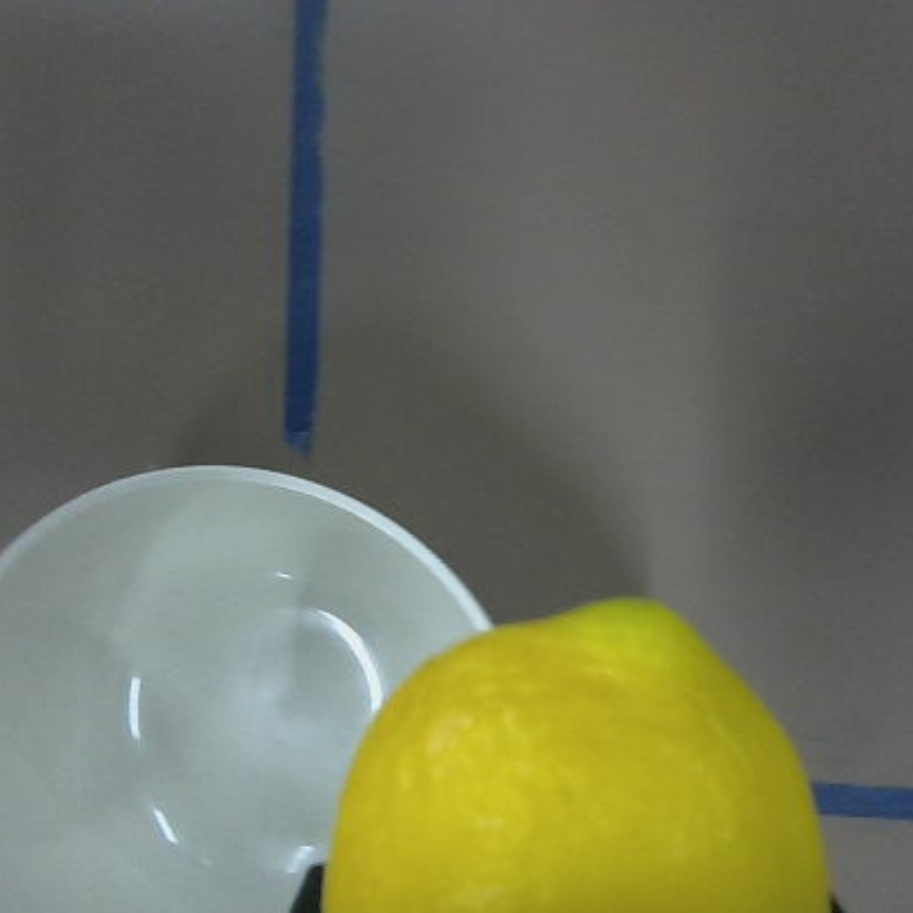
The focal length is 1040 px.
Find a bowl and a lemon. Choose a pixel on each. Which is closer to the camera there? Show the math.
Bowl: pixel (165, 673), depth: about 31.8 cm
Lemon: pixel (575, 862), depth: about 11.3 cm
Comparison: 11.3 < 31.8
Closer: lemon
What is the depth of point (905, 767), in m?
0.313
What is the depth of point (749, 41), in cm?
29.6
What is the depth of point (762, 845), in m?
0.120
